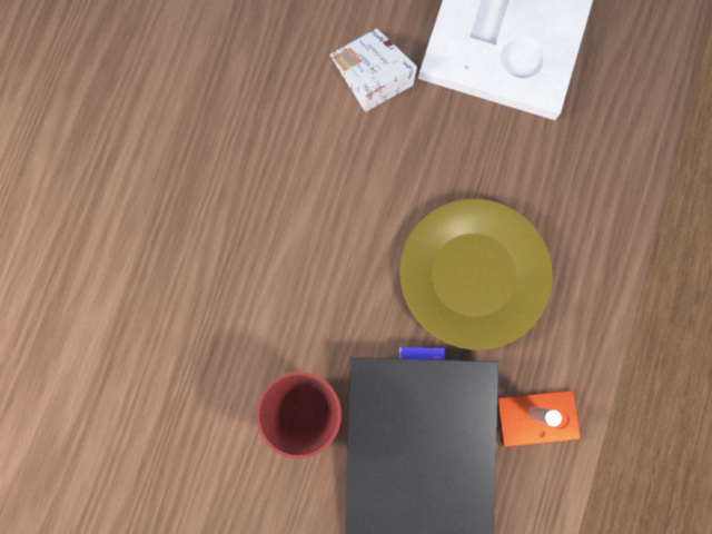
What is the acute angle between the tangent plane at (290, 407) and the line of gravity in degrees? 90 deg
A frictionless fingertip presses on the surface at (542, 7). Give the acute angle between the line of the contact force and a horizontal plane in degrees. 90 deg
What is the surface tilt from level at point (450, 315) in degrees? 24 deg
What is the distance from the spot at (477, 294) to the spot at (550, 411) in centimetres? 15 centimeters
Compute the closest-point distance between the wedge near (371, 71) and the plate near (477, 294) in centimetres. 14 centimeters
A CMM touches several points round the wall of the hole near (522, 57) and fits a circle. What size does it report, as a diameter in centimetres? 5 centimeters
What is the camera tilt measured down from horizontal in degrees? 81 deg
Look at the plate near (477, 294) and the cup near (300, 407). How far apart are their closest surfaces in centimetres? 12 centimeters
